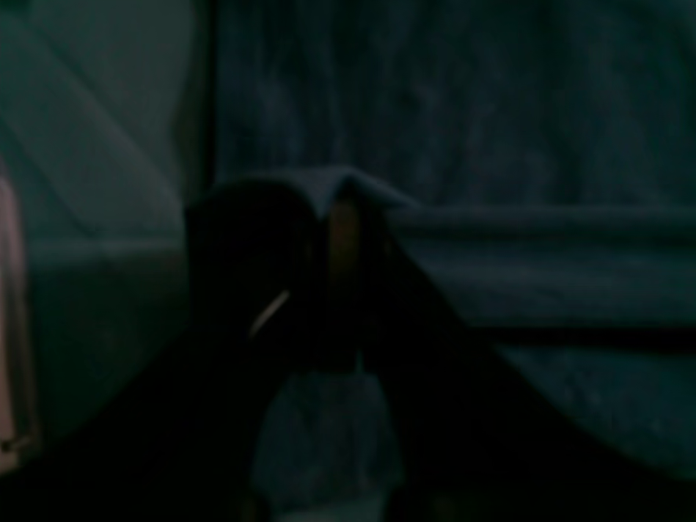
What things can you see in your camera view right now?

I can see dark blue-green folded fabric, a pale pinkish object at the left edge, and dark shapes in front that may be my gripper.

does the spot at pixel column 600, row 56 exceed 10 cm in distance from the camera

yes

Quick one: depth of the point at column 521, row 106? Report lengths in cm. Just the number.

15.8

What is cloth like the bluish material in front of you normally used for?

Cloth like that is normally used for things such as clothing, bedding or covers.

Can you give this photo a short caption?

Dark close-up of bluish fabric

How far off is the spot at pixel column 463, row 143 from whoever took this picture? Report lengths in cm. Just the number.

15.3

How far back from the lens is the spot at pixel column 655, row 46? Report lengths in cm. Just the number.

16.8

